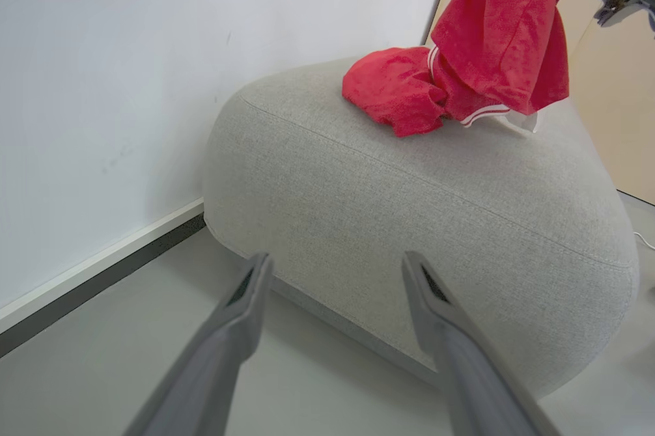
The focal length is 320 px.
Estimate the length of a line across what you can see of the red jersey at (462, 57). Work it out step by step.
True span ≈ 23.1 cm
Endpoints: (343, 78), (565, 39)
Apparent span = sqrt((565 - 343)^2 + (78 - 39)^2) = 225 px
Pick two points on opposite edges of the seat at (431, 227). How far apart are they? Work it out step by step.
True span ≈ 52.8 cm
Endpoints: (204, 182), (639, 269)
Apparent span = sqrt((639 - 204)^2 + (269 - 182)^2) = 444 px
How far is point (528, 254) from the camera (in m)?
0.309
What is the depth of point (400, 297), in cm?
37.5
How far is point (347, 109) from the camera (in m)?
0.381
